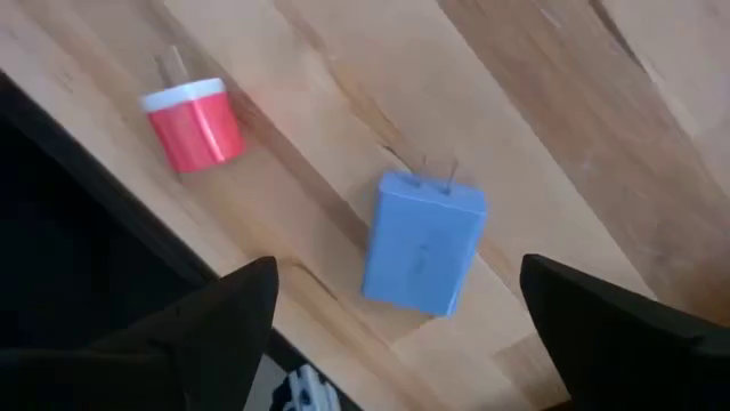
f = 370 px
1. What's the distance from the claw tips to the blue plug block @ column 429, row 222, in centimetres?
4.4 cm
